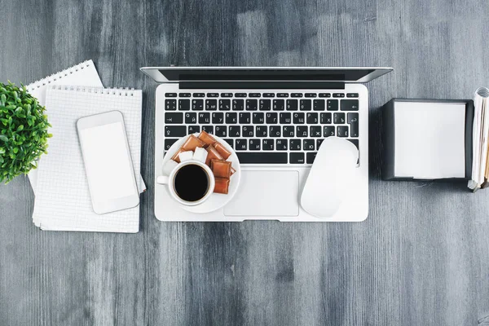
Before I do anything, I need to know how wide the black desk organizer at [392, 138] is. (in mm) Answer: 113 millimeters.
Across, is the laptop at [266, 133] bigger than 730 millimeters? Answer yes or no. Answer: No.
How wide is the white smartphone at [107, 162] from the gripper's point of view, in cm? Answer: 6.5 centimeters.
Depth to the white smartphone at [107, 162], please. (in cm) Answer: 73.3 centimeters.
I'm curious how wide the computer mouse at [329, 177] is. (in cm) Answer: 5.7 centimeters.
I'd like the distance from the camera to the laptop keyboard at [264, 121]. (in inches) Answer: 28.9 inches.
